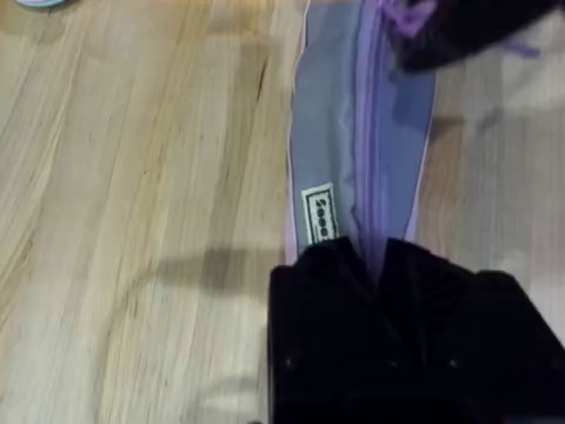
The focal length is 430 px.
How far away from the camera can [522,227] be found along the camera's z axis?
27.3 centimetres

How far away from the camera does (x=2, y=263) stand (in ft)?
0.927

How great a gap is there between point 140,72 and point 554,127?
0.282 meters

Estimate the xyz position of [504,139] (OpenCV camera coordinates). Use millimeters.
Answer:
(143, -47, 284)

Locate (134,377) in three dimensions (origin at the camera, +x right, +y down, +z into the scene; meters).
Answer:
(-0.093, 0.104, 0.264)

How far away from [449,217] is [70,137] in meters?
0.263

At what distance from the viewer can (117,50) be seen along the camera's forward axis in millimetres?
311

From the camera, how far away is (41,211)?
0.289 meters

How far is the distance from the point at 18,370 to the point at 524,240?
13.00 inches

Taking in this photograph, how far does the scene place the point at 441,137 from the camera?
0.941ft

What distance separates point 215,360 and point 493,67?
264 millimetres

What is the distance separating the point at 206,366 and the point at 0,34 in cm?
29.2

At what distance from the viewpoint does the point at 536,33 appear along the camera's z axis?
0.298 m

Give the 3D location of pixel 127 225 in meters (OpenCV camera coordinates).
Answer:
(-0.104, 0.009, 0.284)

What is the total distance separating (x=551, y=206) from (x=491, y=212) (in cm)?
3.6

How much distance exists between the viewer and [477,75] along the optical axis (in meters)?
0.294

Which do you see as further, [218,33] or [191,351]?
[218,33]

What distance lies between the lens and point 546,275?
26.6 cm

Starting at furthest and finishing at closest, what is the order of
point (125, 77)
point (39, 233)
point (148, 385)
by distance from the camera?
point (125, 77), point (39, 233), point (148, 385)

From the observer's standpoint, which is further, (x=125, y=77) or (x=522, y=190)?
(x=125, y=77)

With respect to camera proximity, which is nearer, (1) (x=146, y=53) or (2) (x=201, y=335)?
(2) (x=201, y=335)

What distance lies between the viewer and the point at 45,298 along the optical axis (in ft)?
0.907

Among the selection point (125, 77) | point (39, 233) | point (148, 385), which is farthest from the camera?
point (125, 77)
